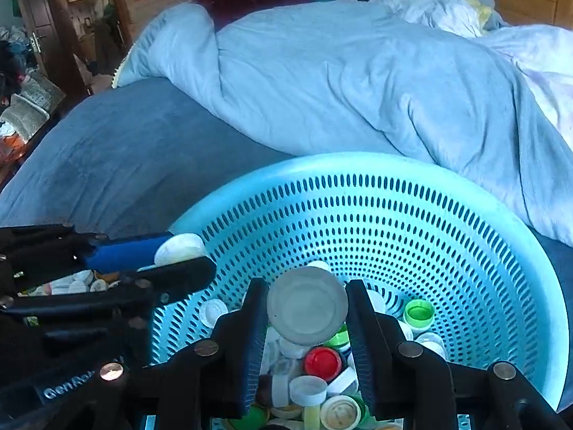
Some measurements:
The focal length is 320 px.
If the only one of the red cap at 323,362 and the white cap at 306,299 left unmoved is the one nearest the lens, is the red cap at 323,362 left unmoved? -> no
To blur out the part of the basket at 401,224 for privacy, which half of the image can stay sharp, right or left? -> left
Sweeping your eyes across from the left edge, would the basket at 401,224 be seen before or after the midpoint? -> after
